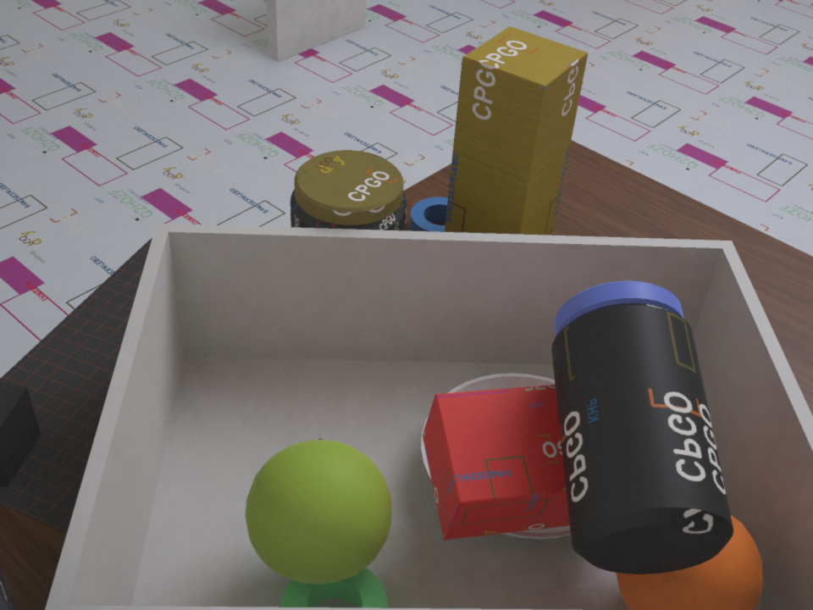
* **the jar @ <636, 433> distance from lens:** 46.9 centimeters
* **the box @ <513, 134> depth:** 70.4 centimeters
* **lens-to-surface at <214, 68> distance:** 237.1 centimeters
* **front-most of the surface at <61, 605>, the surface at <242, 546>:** the surface at <61, 605>
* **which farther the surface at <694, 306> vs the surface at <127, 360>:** the surface at <694, 306>
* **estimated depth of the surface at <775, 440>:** 57.6 centimeters
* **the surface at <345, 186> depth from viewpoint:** 67.3 centimeters
